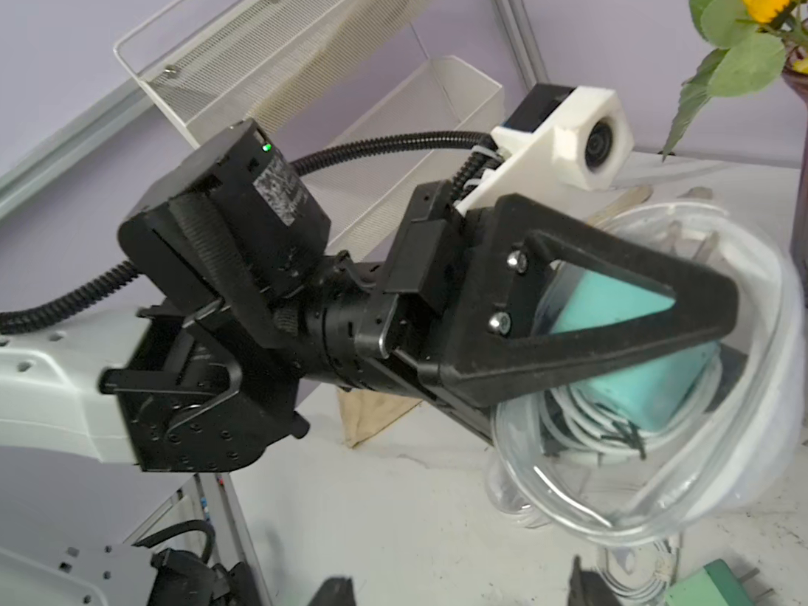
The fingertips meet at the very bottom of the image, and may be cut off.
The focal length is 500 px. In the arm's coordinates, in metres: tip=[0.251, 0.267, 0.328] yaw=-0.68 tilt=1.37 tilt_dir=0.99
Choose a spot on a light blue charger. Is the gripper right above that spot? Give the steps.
Light blue charger: pixel (645, 384)
Going straight down, the gripper lands: below the image
Error right in the image ≈ 0.045 m
Error up in the image ≈ 0.060 m
Image right, in the arm's axes = (cos(yaw), sin(yaw)) = (cos(-0.68), sin(-0.68)) = (0.778, -0.629)
Image up, in the arm's axes = (-sin(yaw), cos(yaw)) = (0.629, 0.778)
Move = error right × image right + error up × image up = 0.045 × (0.778, -0.629) + 0.060 × (0.629, 0.778) = (0.073, 0.018) m
Target = tip + move = (0.251, 0.267) + (0.073, 0.018) = (0.324, 0.285) m
Distance to move = √(0.073² + 0.018²) = 0.075 m
Lined up (within 0.02 m)? 0.075 ≥ 0.02, so no
